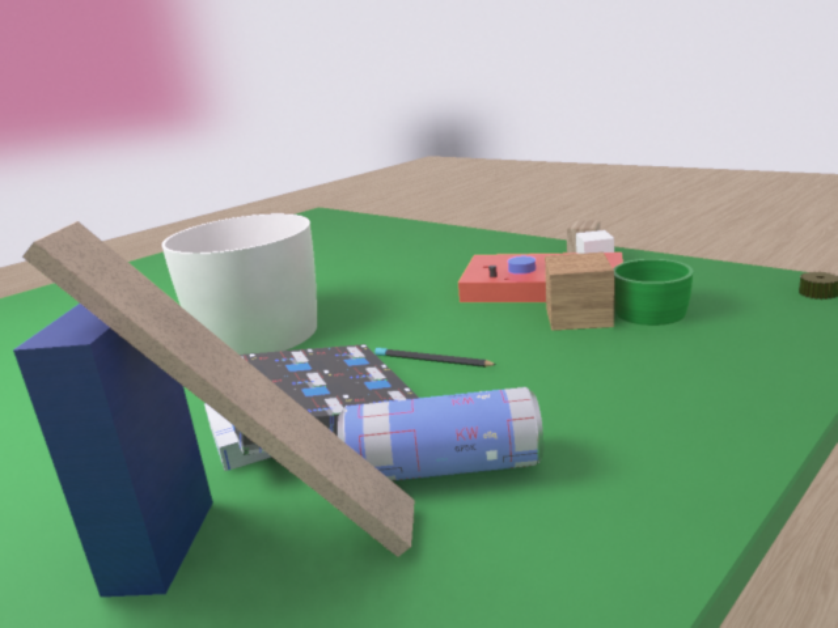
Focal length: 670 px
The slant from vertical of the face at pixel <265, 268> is 2 deg.
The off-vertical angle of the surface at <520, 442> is 9 deg.
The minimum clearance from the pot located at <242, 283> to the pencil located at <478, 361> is 9.3 cm.
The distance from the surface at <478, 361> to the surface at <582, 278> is 13.5 cm.
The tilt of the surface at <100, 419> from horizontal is 90 deg.
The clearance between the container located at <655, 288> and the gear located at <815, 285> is 12.0 cm.
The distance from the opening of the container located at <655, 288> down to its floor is 4.3 cm.
